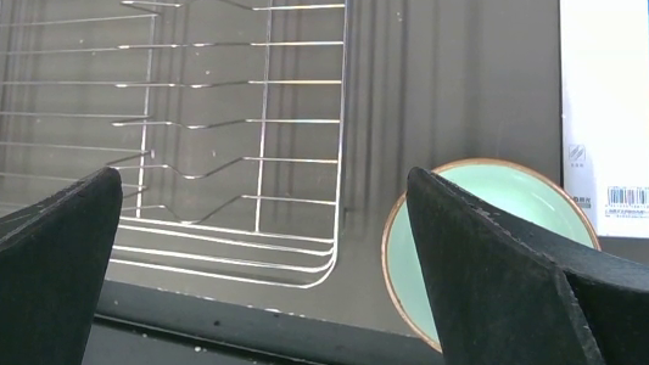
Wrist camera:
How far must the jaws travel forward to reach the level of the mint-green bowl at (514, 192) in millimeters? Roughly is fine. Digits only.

65

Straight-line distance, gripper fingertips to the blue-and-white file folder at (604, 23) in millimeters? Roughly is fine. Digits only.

289

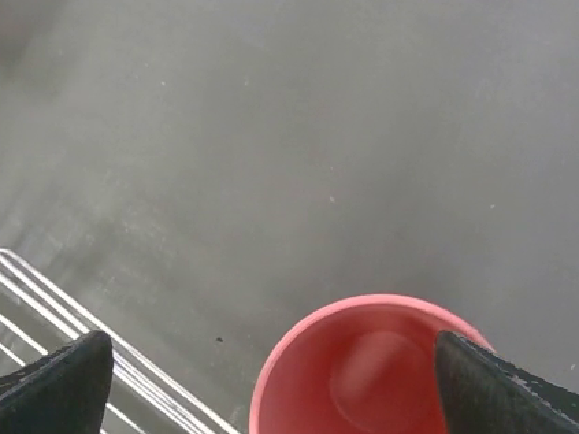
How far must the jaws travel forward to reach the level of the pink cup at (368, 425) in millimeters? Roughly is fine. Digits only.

26

